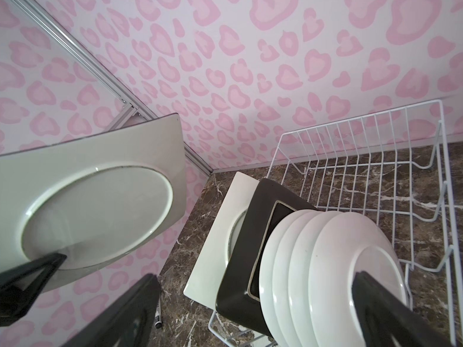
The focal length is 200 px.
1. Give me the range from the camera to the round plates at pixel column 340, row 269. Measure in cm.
around 24.0 centimeters
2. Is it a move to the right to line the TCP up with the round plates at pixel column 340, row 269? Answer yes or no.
yes
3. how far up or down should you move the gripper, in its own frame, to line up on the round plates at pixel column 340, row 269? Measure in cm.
down: 12.1 centimeters
